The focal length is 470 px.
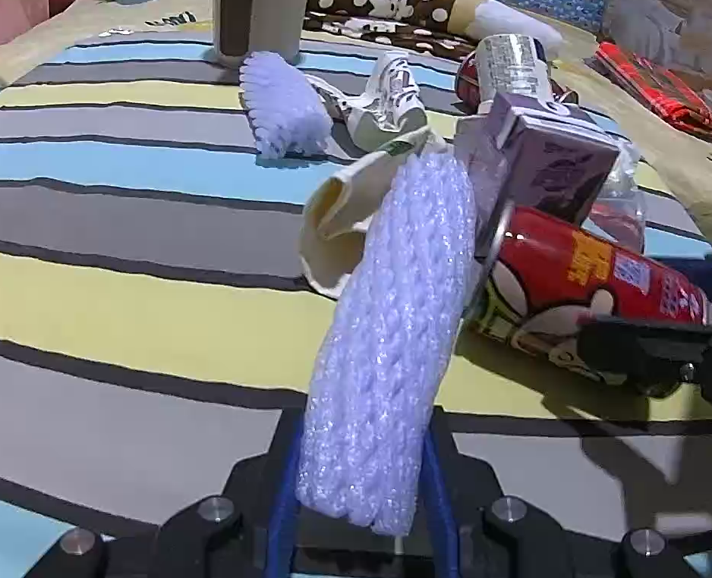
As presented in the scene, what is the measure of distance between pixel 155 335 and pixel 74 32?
2.532ft

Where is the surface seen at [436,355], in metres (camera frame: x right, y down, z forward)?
(0.018, 0.015, 0.104)

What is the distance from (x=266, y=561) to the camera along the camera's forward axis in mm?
64

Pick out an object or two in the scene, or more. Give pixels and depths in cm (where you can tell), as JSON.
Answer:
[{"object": "striped tablecloth", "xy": [25, 309], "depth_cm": 15.0}, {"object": "white foam net roll", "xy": [397, 325]}]

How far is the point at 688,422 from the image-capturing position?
157 mm

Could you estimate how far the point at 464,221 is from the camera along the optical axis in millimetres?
129

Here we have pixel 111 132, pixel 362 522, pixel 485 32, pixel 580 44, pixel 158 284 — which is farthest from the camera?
pixel 580 44

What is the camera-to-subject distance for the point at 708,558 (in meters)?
0.112

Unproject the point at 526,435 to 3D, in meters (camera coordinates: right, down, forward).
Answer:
(0.058, 0.050, 0.146)

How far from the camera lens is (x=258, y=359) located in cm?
15.3

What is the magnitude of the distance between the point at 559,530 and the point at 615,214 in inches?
7.60

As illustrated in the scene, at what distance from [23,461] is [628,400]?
0.219m

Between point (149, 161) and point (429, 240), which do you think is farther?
point (149, 161)

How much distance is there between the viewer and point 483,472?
0.276ft

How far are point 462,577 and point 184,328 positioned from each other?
127 millimetres

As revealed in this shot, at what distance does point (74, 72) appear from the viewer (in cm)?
32.4

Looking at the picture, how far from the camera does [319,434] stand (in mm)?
90
